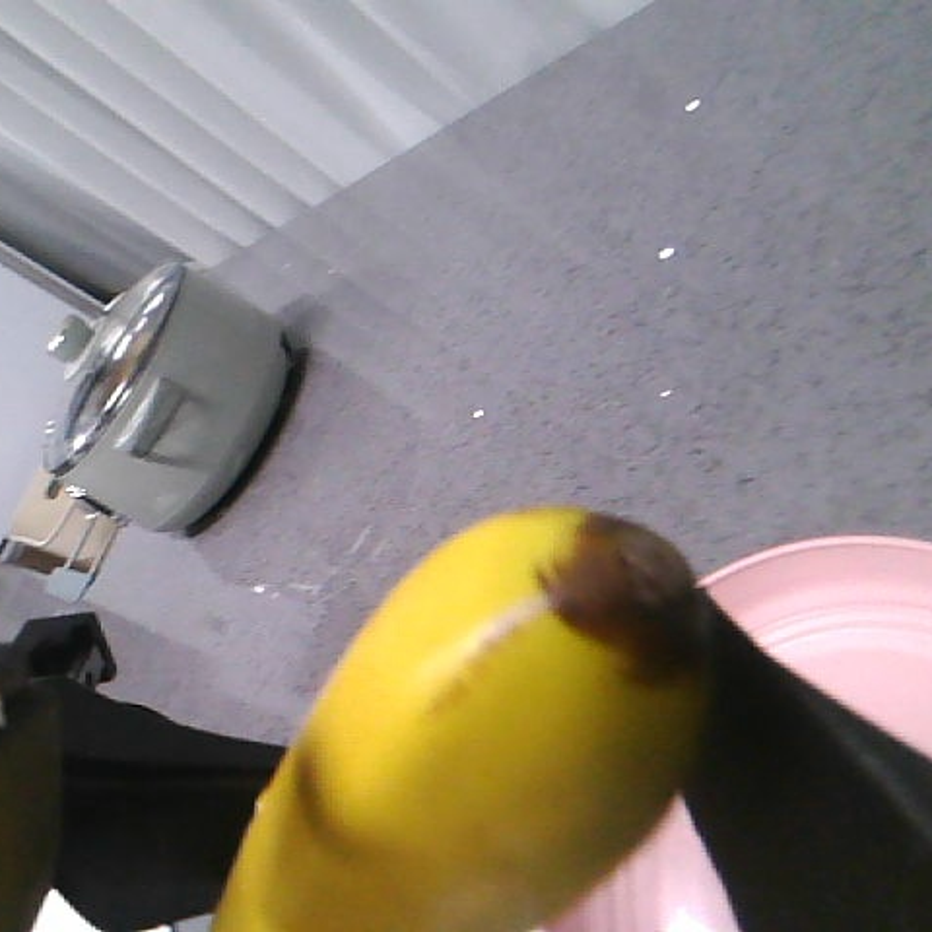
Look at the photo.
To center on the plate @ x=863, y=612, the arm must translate right.
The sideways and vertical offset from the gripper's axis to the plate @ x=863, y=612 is 0.16m to the right and 0.08m down.
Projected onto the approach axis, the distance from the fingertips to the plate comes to 0.17m.
